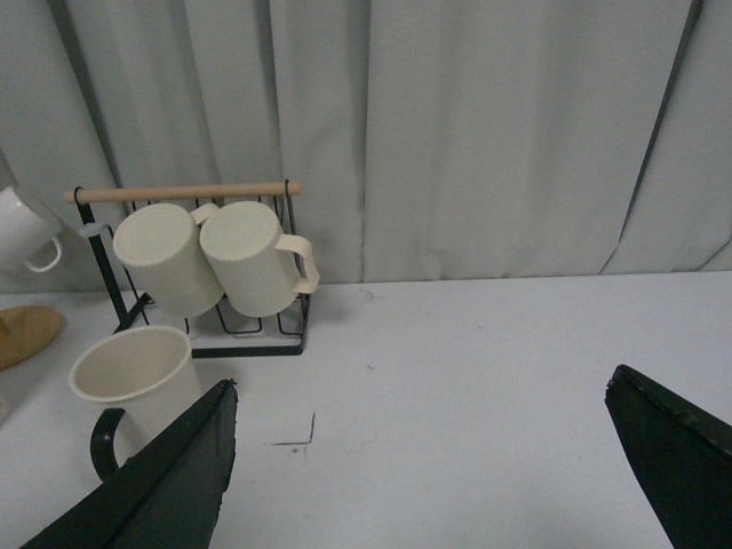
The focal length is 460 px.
Question: How far forward of the tool tip is the small white mug seen at (156,245), along the tool axis in centimetres?
Answer: 29.4 cm

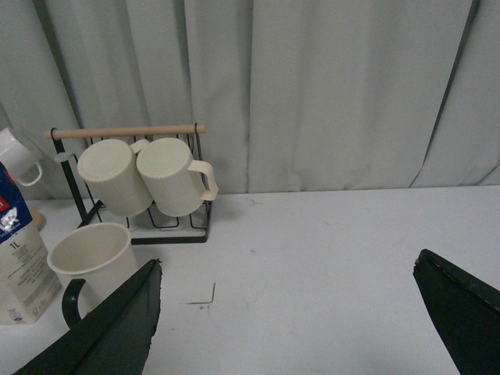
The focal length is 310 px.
Question: How far forward of the tool tip is the small white mug seen at (96,253), along the tool axis in centimetres?
Answer: 24.4 cm

